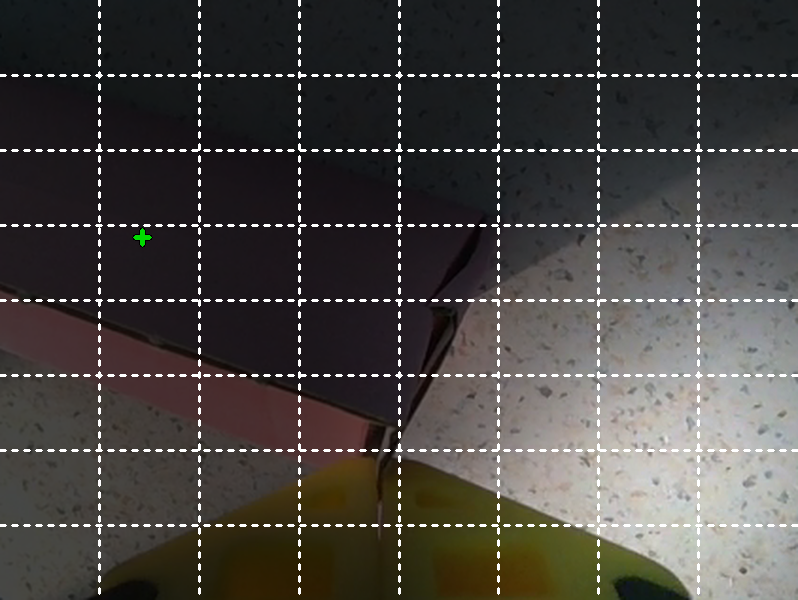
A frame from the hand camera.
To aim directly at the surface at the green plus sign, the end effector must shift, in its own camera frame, up.
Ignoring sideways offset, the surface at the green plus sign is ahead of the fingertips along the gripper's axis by 4.6 centimeters.
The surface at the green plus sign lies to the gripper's left.
